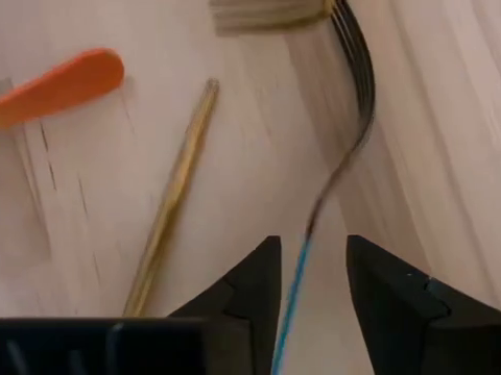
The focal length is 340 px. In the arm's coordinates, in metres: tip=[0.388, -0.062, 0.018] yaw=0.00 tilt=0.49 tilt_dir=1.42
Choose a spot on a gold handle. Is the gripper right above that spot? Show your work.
Gold handle: at (169, 208)
Spot straight below the gripper: (309, 243)
Offset right in the image ≈ -0.053 m
Offset up in the image ≈ 0.014 m
Image right, in the arm's axes = (cos(yaw), sin(yaw)) = (cos(0.00), sin(0.00)) = (1.000, 0.000)
Image up, in the arm's axes = (-sin(yaw), cos(yaw)) = (0.000, 1.000)
Move = offset right × image right + offset up × image up = -0.053 × (1.000, 0.000) + 0.014 × (0.000, 1.000) = (-0.053, 0.014) m
New position = tip + move = (0.388, -0.062) + (-0.053, 0.014) = (0.335, -0.048) m
Distance to move = √((-0.053)² + 0.014²) = 0.055 m
Lined up (within 0.02 m)? 0.055 ≥ 0.02, so no
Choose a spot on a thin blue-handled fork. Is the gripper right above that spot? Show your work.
Thin blue-handled fork: at (319, 208)
Spot straight below the gripper: (309, 243)
Offset right in the image ≈ 0.005 m
Offset up in the image ≈ 0.014 m
Image right, in the arm's axes = (cos(yaw), sin(yaw)) = (cos(0.00), sin(0.00)) = (1.000, 0.000)
Image up, in the arm's axes = (-sin(yaw), cos(yaw)) = (0.000, 1.000)
Move = offset right × image right + offset up × image up = 0.005 × (1.000, 0.000) + 0.014 × (0.000, 1.000) = (0.005, 0.014) m
New position = tip + move = (0.388, -0.062) + (0.005, 0.014) = (0.393, -0.048) m
Distance to move = √(0.005² + 0.014²) = 0.015 m
Lined up (within 0.02 m)? 0.015 < 0.02, so yes
